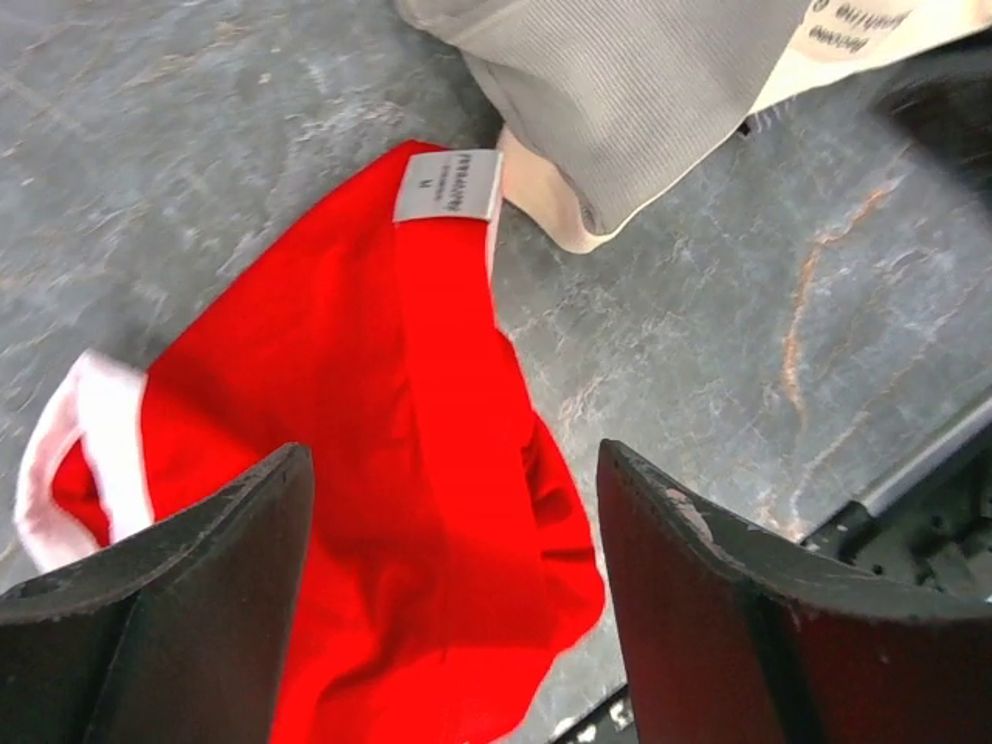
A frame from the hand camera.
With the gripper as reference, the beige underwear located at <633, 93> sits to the right.
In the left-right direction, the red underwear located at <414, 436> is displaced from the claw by 0.015 m to the left.
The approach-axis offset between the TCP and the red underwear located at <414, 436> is 0.057 m.
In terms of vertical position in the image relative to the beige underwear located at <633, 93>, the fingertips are further down.
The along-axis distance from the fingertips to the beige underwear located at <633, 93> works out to 0.146 m.
